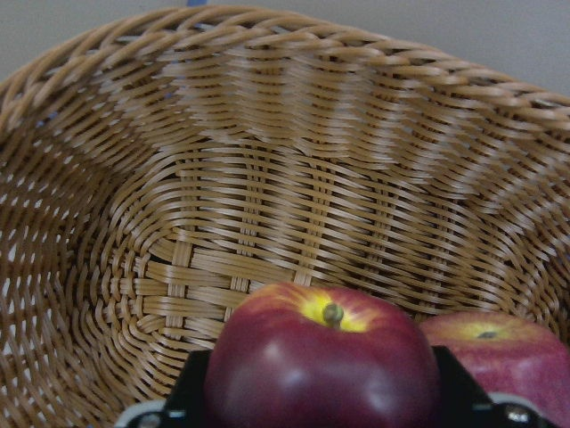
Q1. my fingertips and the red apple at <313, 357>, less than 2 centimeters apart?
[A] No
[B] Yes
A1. [A] No

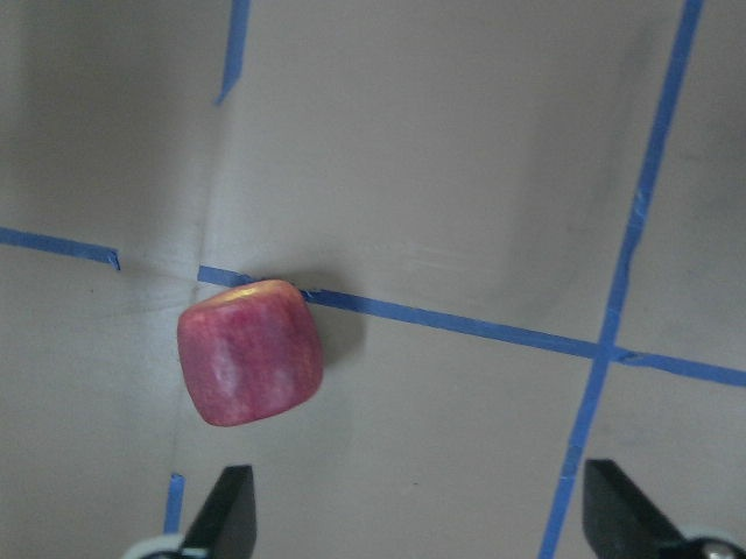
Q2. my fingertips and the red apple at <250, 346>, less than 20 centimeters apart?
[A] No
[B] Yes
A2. [B] Yes

